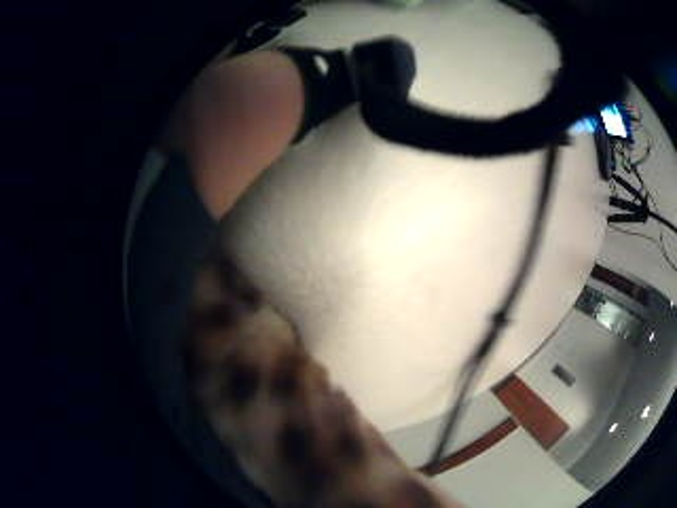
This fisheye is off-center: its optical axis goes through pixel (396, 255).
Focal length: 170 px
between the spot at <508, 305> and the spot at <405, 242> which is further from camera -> That would be the spot at <508, 305>.
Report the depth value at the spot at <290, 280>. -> Approximately 65 millimetres.
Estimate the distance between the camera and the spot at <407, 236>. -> Looks like 74 millimetres.
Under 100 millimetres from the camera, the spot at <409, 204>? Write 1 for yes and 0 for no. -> 1
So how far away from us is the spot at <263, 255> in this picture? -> The spot at <263, 255> sits about 58 millimetres away.
